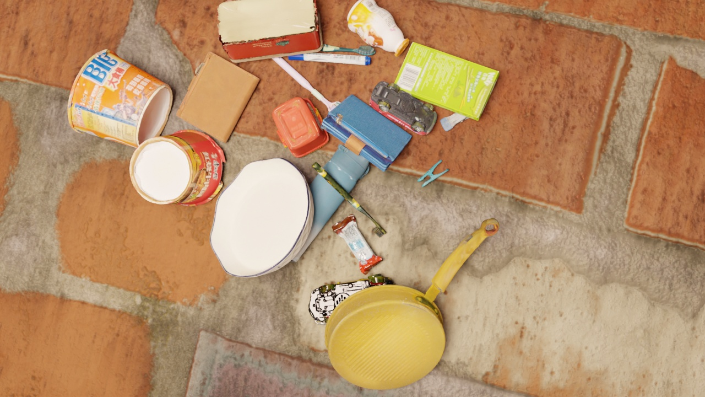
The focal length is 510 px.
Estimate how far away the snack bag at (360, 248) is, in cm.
87.5
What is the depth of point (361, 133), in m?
0.828
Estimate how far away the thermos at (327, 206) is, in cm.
86.6
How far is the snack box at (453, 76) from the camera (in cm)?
85.1
